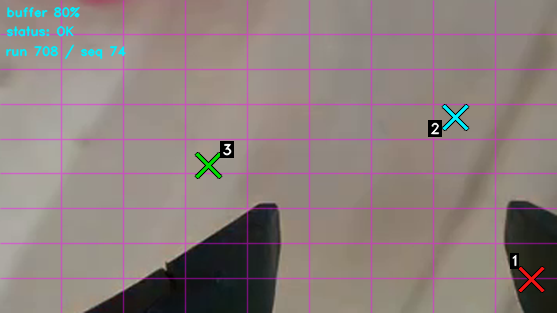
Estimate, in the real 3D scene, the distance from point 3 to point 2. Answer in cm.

Approx. 13.4 cm.

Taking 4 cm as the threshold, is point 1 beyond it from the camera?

Yes.

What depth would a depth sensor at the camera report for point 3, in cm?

Approx. 26.9 cm.

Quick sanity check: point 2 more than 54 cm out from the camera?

No.

